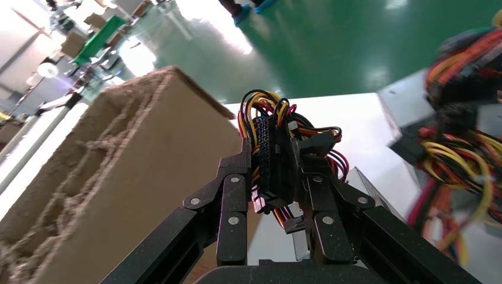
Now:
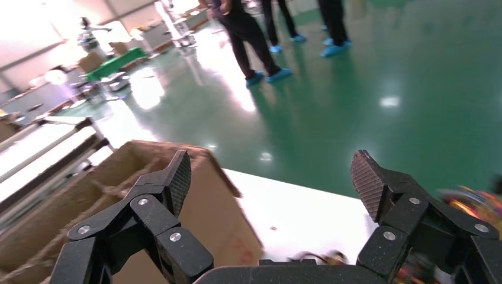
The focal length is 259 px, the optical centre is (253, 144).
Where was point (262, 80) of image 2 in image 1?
[250, 13]
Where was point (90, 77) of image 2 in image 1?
[78, 60]
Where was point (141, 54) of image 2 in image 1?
[120, 22]
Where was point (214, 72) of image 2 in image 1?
[199, 20]
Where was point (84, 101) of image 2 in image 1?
[84, 87]
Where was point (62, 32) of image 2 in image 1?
[34, 21]
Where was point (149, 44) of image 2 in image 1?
[125, 10]
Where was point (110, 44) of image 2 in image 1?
[85, 21]
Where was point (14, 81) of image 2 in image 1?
[12, 86]
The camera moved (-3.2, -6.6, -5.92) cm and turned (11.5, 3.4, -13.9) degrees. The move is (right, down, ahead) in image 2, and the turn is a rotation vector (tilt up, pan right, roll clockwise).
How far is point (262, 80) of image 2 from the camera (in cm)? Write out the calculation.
Same point in image 1: (250, 13)
Lens distortion: small
Corrected for the turn = (250, 13) rotated by (-11.5, -3.4, 13.9) degrees = (259, 74)
Shift in y = 74 - 80 = -6 px, too small to triangulate
Estimated depth ≈ 309.0 cm
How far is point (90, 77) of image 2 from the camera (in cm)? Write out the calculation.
Same point in image 1: (78, 60)
Lens distortion: small
Corrected for the turn = (78, 60) rotated by (-11.5, -3.4, 13.9) degrees = (85, 72)
Shift in x = 85 - 90 = -5 px, too small to triangulate
Estimated depth ≈ 489.9 cm
